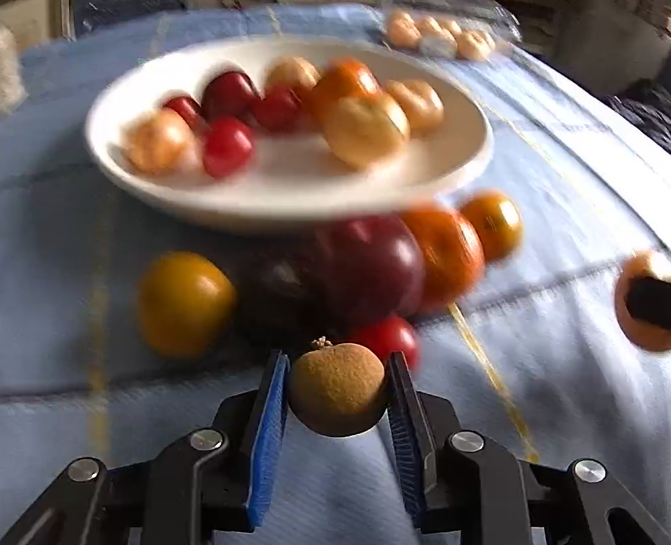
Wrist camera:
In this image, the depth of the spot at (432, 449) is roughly 79 millimeters.
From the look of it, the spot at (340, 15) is 526 millimeters from the camera.
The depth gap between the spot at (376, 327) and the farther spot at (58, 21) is 710 millimeters.
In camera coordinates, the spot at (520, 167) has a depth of 276 millimeters.
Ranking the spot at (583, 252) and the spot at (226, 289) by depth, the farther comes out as the spot at (583, 252).
